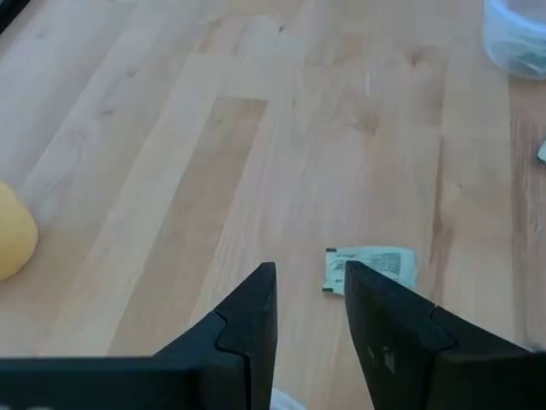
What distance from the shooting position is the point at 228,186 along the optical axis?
0.28 m

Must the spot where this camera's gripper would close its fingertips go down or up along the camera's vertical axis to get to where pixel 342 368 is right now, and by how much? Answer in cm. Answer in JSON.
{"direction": "down", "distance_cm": 7.3}

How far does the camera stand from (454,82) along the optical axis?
29.5cm

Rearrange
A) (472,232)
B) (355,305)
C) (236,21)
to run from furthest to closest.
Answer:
1. (236,21)
2. (472,232)
3. (355,305)

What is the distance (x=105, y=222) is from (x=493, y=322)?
26.9 cm

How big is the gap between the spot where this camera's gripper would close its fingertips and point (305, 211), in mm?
152

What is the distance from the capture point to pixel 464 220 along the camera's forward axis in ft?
0.79

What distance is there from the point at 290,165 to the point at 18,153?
0.25 m

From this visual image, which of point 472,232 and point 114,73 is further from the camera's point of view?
point 114,73

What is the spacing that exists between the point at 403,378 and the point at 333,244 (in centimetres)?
17.7

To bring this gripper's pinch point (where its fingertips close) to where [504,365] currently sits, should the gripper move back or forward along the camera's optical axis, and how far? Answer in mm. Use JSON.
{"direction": "back", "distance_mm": 67}

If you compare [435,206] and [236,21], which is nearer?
[435,206]

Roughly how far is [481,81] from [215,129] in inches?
8.59

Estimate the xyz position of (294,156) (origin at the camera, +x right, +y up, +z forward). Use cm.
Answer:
(1.6, 3.7, 28.4)

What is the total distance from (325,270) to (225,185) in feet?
0.33

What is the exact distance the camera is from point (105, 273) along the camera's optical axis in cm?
25.9

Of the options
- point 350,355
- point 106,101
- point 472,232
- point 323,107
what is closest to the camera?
point 350,355

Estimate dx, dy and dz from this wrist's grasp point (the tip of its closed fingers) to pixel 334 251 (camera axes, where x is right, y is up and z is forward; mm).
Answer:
(29, -9, 126)

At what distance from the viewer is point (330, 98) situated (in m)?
0.31

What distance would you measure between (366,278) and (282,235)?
163mm

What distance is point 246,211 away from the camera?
0.27 meters

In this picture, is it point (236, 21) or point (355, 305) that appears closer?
point (355, 305)

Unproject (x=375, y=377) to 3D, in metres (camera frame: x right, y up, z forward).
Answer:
(0.023, -0.039, 0.082)

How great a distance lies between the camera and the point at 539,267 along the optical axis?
0.22 metres

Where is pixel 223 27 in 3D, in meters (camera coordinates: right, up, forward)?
(-0.050, 0.179, 0.374)

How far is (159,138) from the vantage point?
0.31 metres

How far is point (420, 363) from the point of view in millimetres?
62
